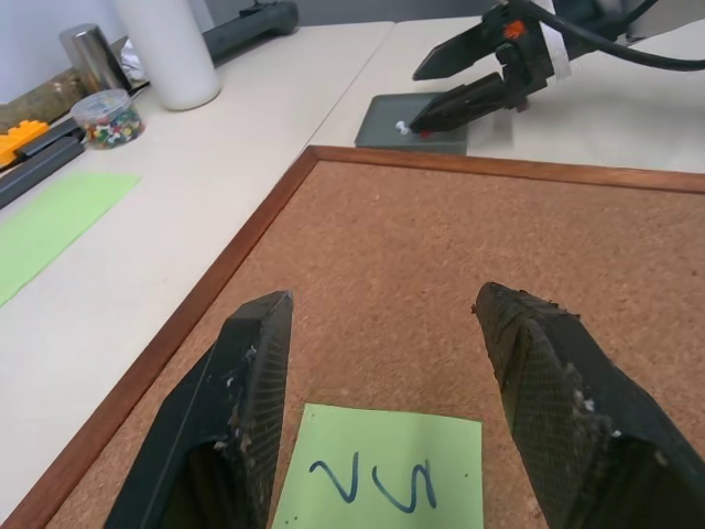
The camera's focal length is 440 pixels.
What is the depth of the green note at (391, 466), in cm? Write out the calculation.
Real size ≈ 7.6 cm
Edges: (289, 466), (481, 466)
Size in the image = 481 - 289 = 192 px
Distance from the camera = focal length · real size / size in the image = 440 · 7.6 / 192 = 17.4 cm
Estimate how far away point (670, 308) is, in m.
0.199
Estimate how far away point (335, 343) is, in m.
0.216
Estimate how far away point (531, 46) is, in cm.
27.3
